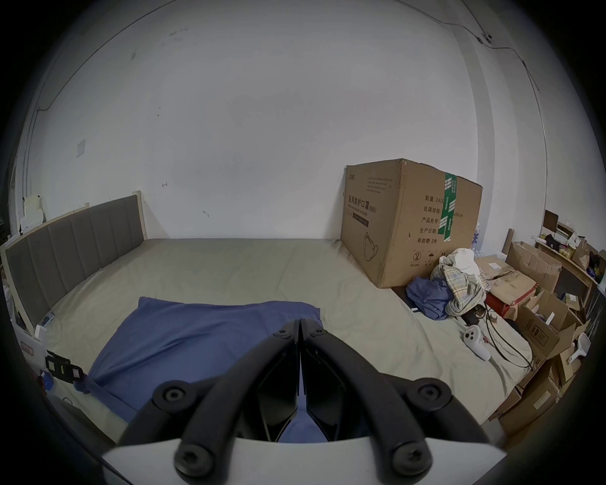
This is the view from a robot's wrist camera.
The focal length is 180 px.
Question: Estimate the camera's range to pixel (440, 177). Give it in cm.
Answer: In camera coordinates, pixel (440, 177) has a depth of 52.2 centimetres.

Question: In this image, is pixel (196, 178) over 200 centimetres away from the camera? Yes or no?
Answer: No

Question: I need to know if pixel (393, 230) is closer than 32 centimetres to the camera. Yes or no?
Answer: No

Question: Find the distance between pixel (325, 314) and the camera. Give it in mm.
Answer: Measured from the camera, pixel (325, 314) is 520 millimetres away.

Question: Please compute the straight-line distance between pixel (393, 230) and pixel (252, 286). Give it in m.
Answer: Measured in 3D, the distance from pixel (393, 230) to pixel (252, 286) is 0.552 metres.

